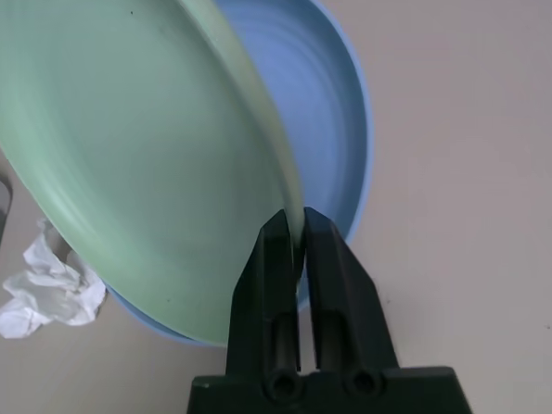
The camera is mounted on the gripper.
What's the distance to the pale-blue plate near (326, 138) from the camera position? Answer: I'd say 204 mm.
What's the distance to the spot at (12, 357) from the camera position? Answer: I'd say 220 mm.
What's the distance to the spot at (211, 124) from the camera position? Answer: I'd say 135 mm.
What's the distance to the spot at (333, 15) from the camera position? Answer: I'd say 239 mm.
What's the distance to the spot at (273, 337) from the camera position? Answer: I'd say 81 mm.
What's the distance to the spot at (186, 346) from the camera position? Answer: I'd say 194 mm.
